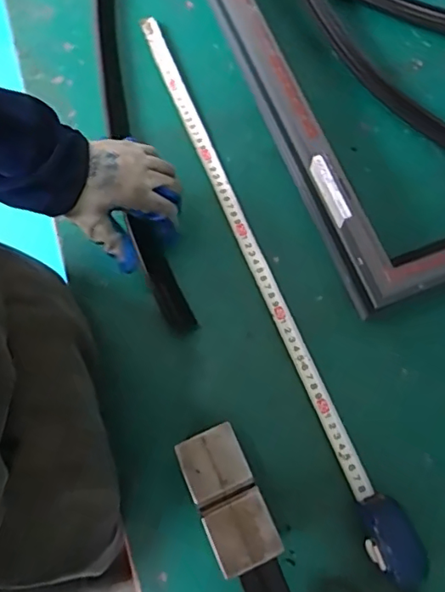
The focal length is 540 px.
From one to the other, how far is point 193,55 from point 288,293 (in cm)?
32.2

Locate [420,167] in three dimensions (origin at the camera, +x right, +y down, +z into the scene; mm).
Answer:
(225, -146, 602)

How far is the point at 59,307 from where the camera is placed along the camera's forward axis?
1.397 feet

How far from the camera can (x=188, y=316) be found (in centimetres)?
54.0

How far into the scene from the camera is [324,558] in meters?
0.479

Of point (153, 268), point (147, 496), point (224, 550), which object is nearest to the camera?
point (224, 550)

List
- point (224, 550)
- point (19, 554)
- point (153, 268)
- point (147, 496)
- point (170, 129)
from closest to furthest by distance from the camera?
point (19, 554), point (224, 550), point (147, 496), point (153, 268), point (170, 129)

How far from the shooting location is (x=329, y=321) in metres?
0.540

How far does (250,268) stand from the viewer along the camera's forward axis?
560 millimetres

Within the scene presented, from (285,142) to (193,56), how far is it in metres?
0.177

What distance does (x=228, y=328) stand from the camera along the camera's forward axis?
0.544m

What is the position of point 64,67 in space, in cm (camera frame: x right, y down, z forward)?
(-19.1, -27.6, 64.5)

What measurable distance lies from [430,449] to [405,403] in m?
0.047

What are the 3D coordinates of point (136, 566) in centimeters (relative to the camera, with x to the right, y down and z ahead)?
(-7.5, 23.6, 47.9)

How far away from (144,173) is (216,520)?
300mm

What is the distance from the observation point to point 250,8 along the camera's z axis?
578 mm

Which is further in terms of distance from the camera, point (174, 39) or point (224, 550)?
point (174, 39)

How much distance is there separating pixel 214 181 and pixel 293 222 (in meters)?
0.099

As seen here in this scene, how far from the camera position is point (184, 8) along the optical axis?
0.668 m

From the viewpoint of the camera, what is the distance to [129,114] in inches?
24.73

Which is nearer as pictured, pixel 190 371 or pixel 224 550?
pixel 224 550

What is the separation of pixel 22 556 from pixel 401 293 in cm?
35.8

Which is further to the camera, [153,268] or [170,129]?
[170,129]
